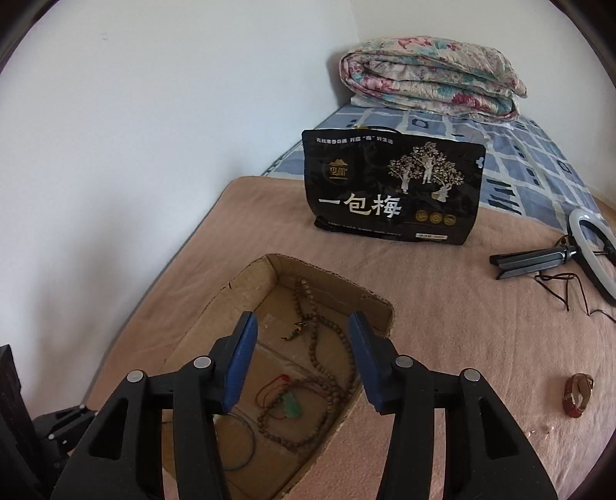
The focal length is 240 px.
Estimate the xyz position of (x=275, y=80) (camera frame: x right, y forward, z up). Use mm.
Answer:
(-75, 511, 476)

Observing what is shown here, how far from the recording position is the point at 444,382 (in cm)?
6.5

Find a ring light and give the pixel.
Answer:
[593, 246]

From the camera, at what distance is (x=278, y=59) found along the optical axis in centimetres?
48.9

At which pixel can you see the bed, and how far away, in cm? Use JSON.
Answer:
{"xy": [442, 292], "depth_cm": 25.5}

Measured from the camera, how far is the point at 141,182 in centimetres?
31.7

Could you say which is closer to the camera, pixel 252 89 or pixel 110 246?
pixel 110 246

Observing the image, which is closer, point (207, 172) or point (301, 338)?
point (301, 338)

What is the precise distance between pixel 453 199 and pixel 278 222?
275 mm

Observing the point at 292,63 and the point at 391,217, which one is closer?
the point at 391,217

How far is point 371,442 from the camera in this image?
0.169 m

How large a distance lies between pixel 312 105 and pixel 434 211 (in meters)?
0.637

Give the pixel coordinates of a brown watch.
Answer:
(577, 394)

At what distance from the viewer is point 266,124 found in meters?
0.540

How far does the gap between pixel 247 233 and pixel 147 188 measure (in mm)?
199

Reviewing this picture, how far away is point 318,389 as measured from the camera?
21.4 centimetres

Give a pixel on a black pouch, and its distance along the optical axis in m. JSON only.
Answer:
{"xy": [393, 188], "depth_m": 0.276}

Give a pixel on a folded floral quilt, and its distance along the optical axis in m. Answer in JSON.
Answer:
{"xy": [431, 73], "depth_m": 0.565}

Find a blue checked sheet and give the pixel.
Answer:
(531, 161)

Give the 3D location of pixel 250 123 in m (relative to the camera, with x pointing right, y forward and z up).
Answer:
(-0.126, 0.496, 0.317)

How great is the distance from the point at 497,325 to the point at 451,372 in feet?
0.287

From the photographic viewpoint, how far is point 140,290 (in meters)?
0.359

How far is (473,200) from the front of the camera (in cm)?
23.4
